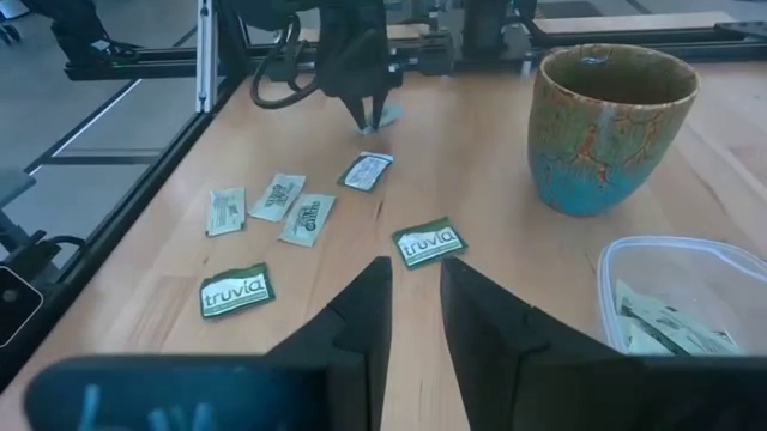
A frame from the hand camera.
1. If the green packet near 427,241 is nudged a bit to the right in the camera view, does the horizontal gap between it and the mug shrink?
yes
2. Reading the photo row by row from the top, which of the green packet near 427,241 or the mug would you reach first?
the mug
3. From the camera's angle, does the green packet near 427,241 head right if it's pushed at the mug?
yes
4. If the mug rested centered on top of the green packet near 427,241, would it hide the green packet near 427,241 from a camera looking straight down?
yes
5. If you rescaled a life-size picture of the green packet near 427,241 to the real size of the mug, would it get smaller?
no
